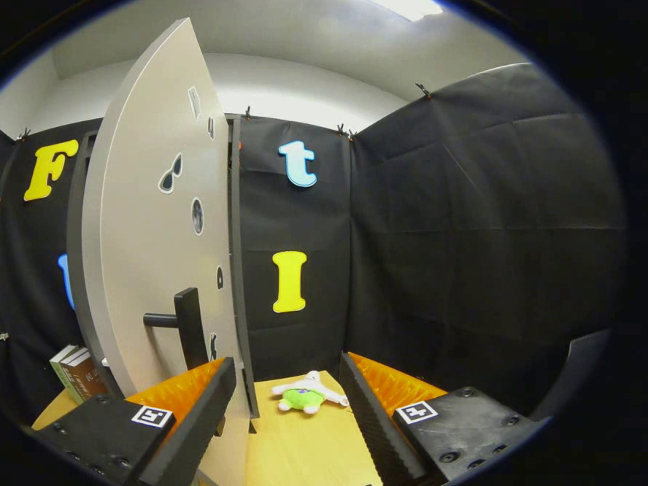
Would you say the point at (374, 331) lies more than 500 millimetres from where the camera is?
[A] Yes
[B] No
A
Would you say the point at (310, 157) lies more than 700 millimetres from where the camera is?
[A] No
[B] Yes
B
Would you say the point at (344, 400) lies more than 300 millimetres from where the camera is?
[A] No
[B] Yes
B
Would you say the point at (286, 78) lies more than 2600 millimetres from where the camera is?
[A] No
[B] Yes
A
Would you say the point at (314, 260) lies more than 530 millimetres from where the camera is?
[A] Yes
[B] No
A
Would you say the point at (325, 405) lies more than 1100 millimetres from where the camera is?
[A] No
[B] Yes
A
